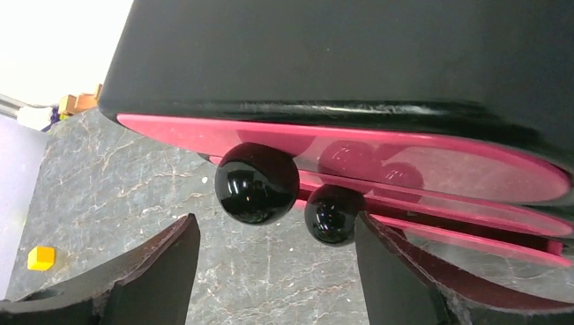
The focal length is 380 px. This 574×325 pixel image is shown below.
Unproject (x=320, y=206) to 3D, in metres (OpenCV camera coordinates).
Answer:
(0.015, 0.020, 0.173)

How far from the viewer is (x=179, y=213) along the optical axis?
0.403 metres

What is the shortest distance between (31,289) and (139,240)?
28.0 cm

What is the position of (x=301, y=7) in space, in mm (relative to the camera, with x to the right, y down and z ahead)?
(4, -42, 106)

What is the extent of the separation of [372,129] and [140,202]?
419 millimetres

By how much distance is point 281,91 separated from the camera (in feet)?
0.332

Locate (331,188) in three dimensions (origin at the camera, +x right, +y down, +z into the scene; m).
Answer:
(0.020, 0.012, 0.174)

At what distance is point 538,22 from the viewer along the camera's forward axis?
74 mm

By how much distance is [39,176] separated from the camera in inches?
26.49

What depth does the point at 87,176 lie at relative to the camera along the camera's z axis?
21.99 inches

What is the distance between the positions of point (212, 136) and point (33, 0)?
0.421 m

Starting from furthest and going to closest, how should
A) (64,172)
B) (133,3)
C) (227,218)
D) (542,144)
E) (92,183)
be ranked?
(64,172) > (92,183) > (227,218) > (133,3) > (542,144)

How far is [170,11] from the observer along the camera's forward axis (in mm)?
149

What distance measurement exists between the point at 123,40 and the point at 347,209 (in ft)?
0.412

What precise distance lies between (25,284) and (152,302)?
0.637m

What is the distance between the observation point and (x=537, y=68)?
0.237 ft

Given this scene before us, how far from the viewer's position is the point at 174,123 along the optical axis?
14.0 centimetres

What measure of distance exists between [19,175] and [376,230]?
0.811 m

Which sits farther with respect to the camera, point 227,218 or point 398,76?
point 227,218

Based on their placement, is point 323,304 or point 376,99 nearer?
point 376,99

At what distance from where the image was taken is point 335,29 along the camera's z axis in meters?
0.096

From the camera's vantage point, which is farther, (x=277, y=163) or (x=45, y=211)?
(x=45, y=211)

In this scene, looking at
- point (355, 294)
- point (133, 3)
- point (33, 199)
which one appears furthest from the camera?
point (33, 199)
